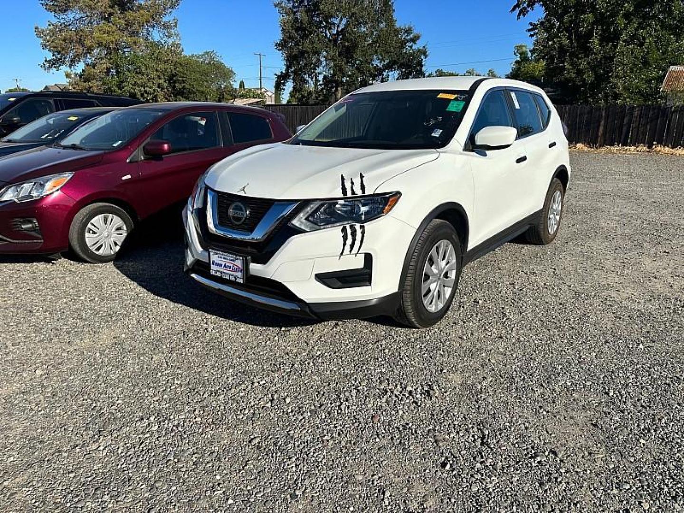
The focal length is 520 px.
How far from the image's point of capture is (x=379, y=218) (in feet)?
10.3

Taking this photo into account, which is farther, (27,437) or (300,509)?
(27,437)

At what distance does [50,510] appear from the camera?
7.02 feet

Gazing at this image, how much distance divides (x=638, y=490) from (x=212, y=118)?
5.58 metres

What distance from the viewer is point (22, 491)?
88.0 inches

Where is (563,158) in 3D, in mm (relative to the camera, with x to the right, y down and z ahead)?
(2463, -1090, 5734)

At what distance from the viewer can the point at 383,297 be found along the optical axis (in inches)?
129

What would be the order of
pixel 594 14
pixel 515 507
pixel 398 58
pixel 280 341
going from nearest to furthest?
pixel 515 507 < pixel 280 341 < pixel 594 14 < pixel 398 58

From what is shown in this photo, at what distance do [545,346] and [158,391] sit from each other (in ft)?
8.25

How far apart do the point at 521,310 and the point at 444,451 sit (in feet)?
6.34

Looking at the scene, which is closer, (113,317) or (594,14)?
(113,317)

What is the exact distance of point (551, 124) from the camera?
5.56m

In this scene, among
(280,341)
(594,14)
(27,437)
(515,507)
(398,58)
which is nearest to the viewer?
(515,507)

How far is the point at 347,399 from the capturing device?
2.94m

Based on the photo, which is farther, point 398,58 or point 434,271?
point 398,58

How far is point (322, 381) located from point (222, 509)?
1090 mm

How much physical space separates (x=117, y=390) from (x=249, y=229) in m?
1.24

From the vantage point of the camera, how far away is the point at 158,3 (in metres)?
43.0

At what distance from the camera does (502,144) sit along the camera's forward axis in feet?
12.7

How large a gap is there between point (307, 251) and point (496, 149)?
2023 mm

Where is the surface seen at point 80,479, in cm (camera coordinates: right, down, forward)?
(-117, 100, 232)

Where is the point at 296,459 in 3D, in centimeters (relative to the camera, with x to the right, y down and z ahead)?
(-22, 96, 246)

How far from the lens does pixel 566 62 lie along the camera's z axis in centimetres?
2283
